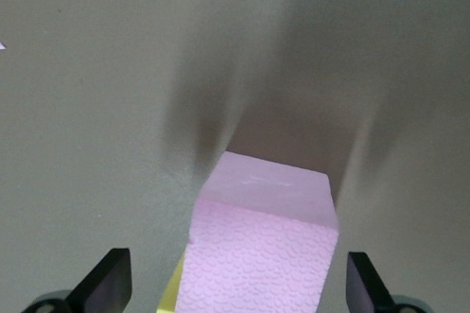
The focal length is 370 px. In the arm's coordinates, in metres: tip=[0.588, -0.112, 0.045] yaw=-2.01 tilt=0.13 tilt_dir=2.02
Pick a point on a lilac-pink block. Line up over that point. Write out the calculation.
Lilac-pink block: at (264, 231)
Spot straight below the gripper: (239, 270)
Error right in the picture ≈ 0.013 m
Error up in the picture ≈ 0.025 m
Picture right, in the arm's axes = (cos(yaw), sin(yaw)) = (cos(-2.01), sin(-2.01)) = (-0.425, -0.905)
Picture up, in the arm's axes = (-sin(yaw), cos(yaw)) = (0.905, -0.425)
Move = error right × picture right + error up × picture up = 0.013 × (-0.425, -0.905) + 0.025 × (0.905, -0.425) = (0.017, -0.022) m
Target = tip + move = (0.588, -0.112) + (0.017, -0.022) = (0.605, -0.134) m
Distance to move = √(0.017² + (-0.022)²) = 0.028 m
Lined up to begin with (within 0.02 m)? 0.028 ≥ 0.02, so no
